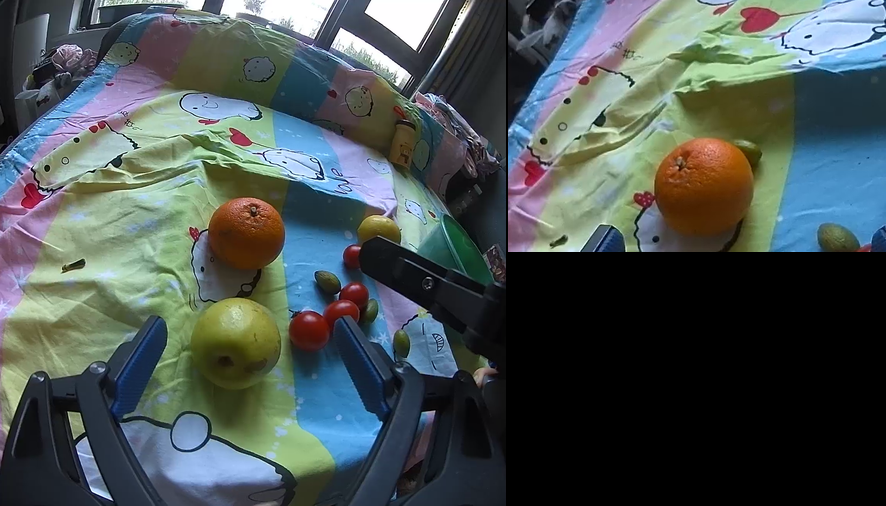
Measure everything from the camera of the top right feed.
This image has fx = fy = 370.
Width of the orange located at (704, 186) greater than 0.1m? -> No
